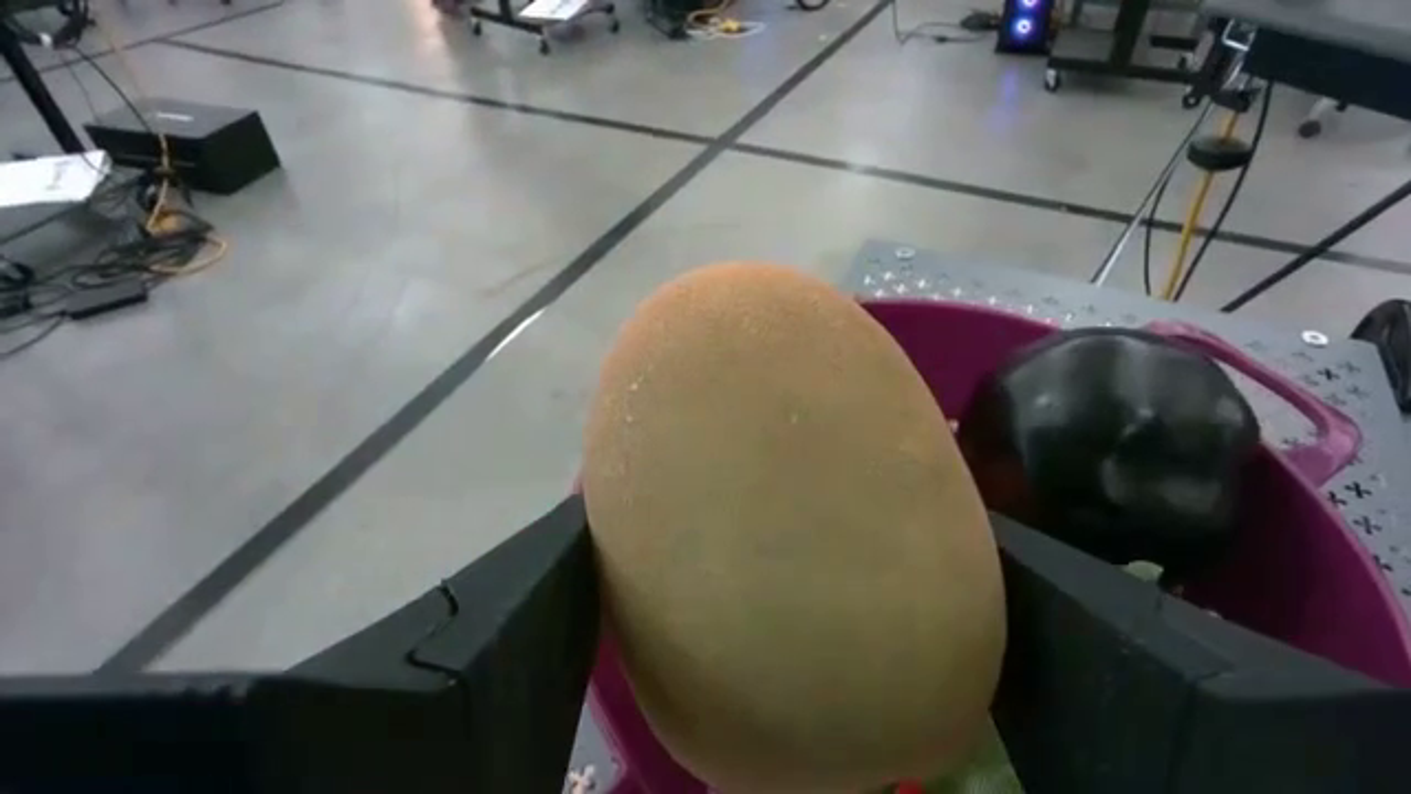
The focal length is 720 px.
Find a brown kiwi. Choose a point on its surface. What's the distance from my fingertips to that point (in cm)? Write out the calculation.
Where the fingertips would meet: at (778, 528), depth ≈ 11.0 cm
Brown kiwi: at (796, 541), depth ≈ 7.3 cm
Ahead = object depth - fingertip depth = 7.3 - 11.0 = -3.7 cm
Right of the fingertips ≈ -0.1 cm
Down from the fingertips ≈ -0.5 cm
Distance = √(ahead² + right² + down²) = √((-3.7)² + (-0.1)² + (-0.5)²) = 3.7 cm
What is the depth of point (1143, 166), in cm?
260.2
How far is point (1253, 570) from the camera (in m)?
0.148
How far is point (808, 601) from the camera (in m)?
0.072
